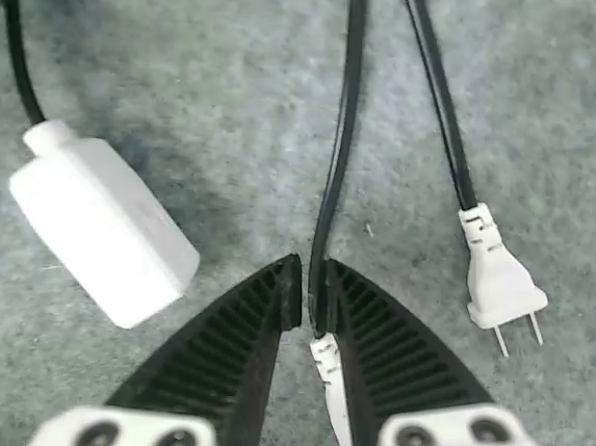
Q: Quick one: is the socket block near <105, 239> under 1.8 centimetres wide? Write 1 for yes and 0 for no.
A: 0
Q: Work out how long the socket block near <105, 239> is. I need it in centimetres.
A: 5.9 centimetres.
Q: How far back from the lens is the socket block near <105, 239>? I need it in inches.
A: 4.8 inches.
